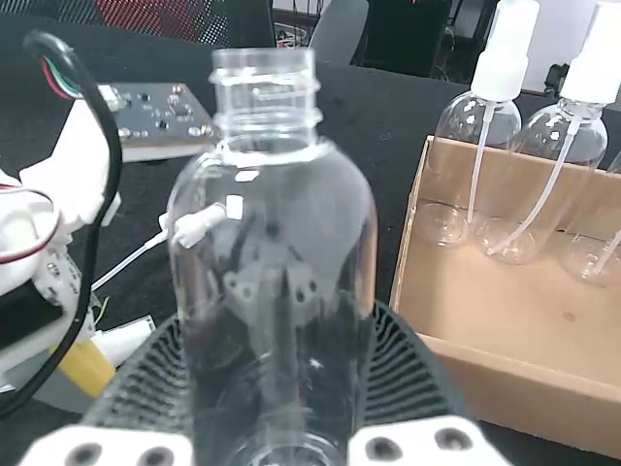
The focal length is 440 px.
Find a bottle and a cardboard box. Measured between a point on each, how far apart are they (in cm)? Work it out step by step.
Bottle: pixel (481, 116), depth ≈ 24.5 cm
Cardboard box: pixel (525, 337), depth ≈ 24.4 cm
Offset in the image plane ≈ 12.4 cm
Depth offset = 24.5 - 24.4 = 0.1 cm
Total distance = sqrt(offset in the image plane^2 + depth offset^2) = sqrt(12.4^2 + 0.1^2) = 12.4 cm
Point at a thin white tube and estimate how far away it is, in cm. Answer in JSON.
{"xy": [574, 125], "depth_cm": 23.8}
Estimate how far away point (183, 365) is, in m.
0.131
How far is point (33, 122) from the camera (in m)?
0.363
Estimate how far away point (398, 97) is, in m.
0.370
